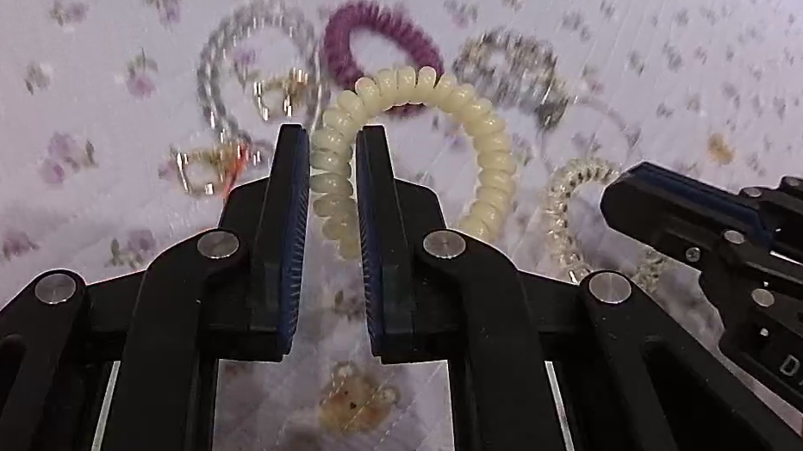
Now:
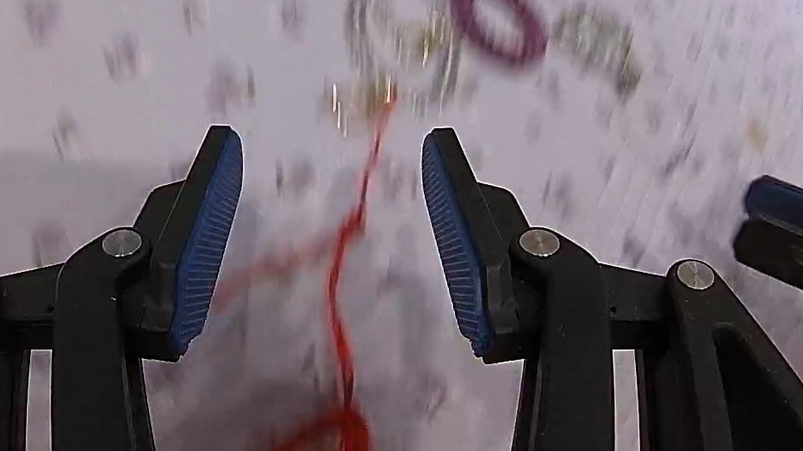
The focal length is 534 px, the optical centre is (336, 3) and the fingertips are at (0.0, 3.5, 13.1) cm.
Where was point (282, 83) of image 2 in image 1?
[124, 146]
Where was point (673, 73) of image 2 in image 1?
[610, 94]
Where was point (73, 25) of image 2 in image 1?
out of view
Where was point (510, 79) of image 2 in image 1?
[395, 124]
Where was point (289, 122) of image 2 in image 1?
[130, 187]
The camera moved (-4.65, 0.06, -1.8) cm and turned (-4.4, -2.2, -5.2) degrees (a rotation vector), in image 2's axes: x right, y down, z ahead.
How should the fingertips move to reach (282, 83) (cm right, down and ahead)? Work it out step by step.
Same point in image 1: (124, 146)
Lens distortion: too large to triangulate
Depth by eye ≈ 17.9 cm
Right of the camera = (x - centre x) * depth / focal length = (282 - 336) * 17.9 / 534 = -1.8 cm
Down from the camera = (y - centre y) * depth / focal length = (83 - 3) * 17.9 / 534 = 2.7 cm
From the fingertips = (right, down, depth) - fingertips = (-1.8, 2.7, 17.9) - (0.0, 3.5, 13.1) = (-1.8, -0.8, 4.8) cm
Would the fingertips close on that exact spot? no
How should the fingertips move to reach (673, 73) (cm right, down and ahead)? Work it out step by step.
Same point in image 1: (610, 94)
Lens distortion: too large to triangulate
Depth by eye ≈ 25.2 cm
Right of the camera ≈ 18.7 cm
Down from the camera ≈ 3.9 cm
From the fingertips = (right, down, depth) - fingertips = (18.7, 3.9, 25.2) - (0.0, 3.5, 13.1) = (18.7, 0.4, 12.1) cm
Would the fingertips close on that exact spot? no
